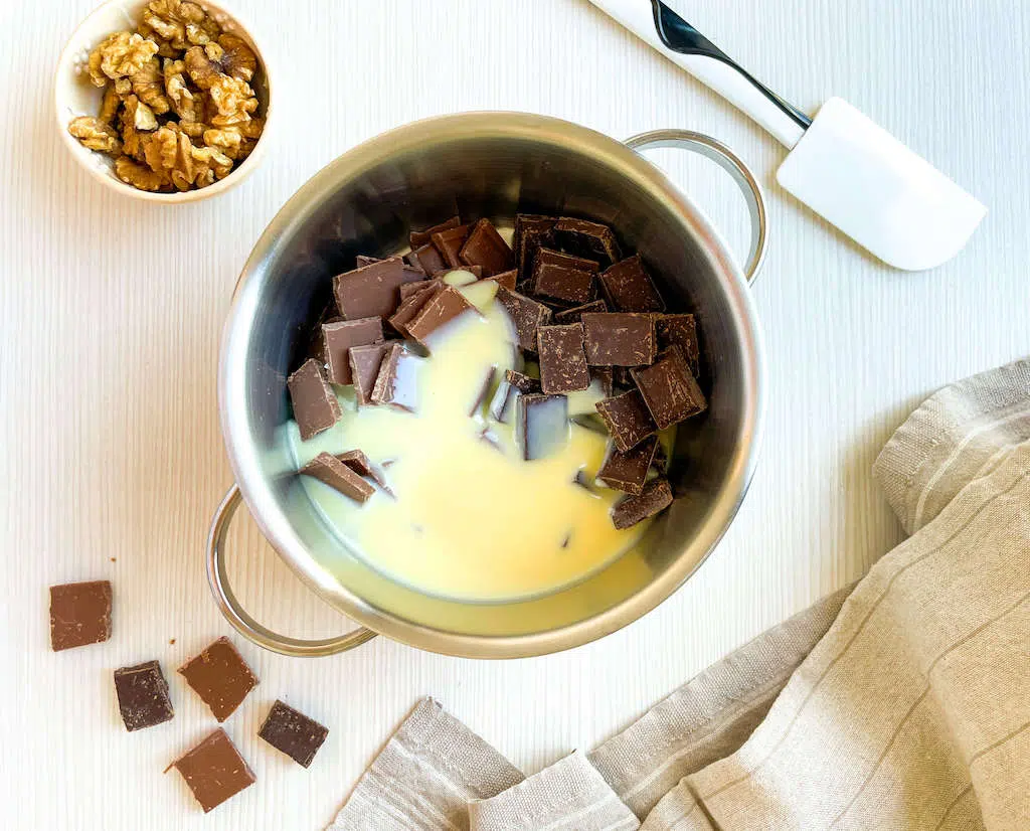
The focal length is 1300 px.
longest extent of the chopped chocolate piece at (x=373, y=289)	2.8 centimeters
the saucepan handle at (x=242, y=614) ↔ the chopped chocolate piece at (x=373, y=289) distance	11.0 centimeters
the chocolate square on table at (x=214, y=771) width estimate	2.1 centimeters
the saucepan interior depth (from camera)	41.5 centimeters
